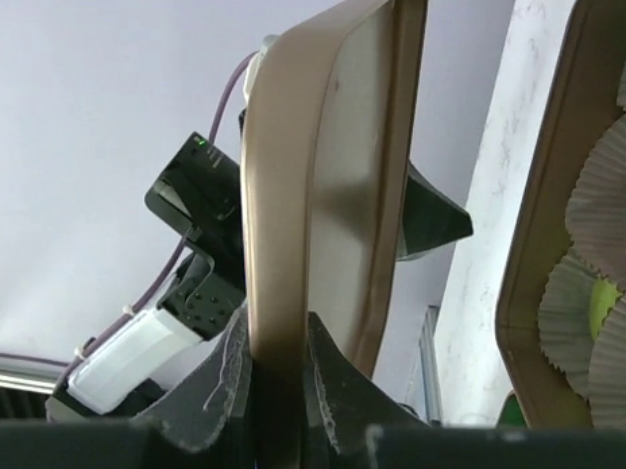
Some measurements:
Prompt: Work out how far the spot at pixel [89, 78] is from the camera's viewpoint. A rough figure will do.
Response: Roughly 28 inches.

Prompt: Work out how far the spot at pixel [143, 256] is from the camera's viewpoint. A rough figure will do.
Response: Roughly 34 inches.

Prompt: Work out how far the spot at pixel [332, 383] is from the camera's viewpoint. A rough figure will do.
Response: Roughly 4 inches.

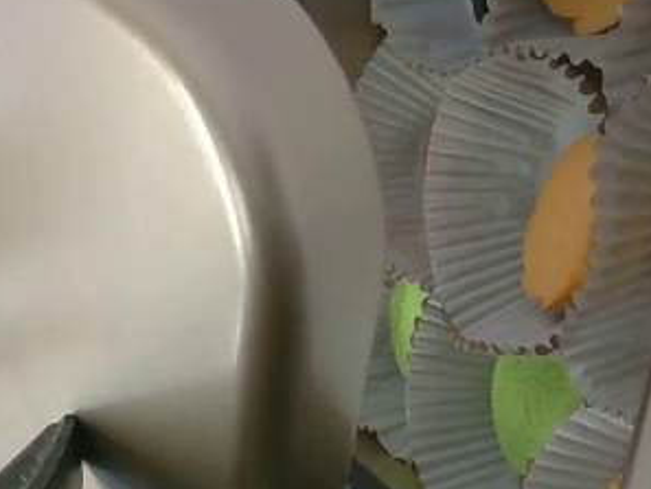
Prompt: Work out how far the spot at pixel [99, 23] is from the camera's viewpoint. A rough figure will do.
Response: Roughly 4 inches.

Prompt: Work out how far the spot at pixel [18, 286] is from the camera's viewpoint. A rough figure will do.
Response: Roughly 6 inches.

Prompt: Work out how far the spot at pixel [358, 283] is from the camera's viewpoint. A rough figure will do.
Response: Roughly 4 inches.

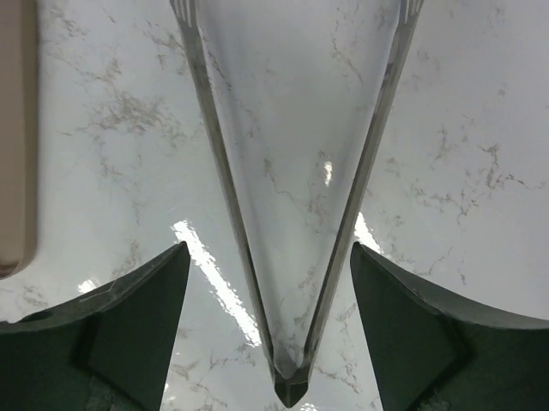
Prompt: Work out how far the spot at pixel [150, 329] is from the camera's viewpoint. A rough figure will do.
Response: Roughly 4 inches.

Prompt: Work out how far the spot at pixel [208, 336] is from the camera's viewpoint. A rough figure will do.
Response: Roughly 9 inches.

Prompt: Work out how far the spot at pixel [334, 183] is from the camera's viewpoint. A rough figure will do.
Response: Roughly 8 inches.

